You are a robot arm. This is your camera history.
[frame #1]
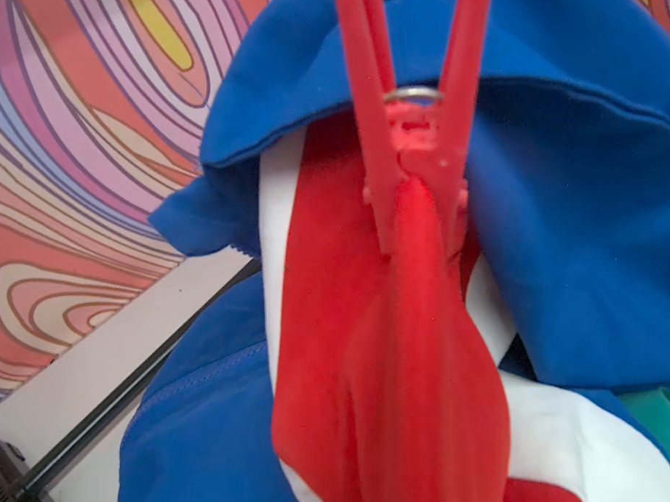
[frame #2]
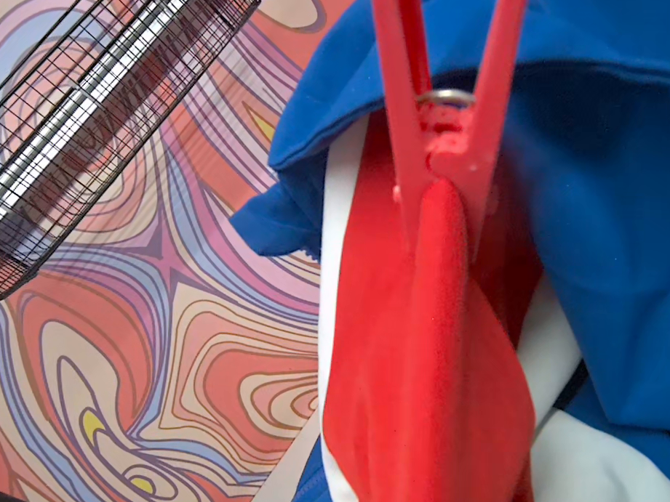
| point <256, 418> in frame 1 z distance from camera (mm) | 208 |
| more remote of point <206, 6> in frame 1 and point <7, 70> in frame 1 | point <206, 6> in frame 1 |
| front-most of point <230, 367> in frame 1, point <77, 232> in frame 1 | point <230, 367> in frame 1 |
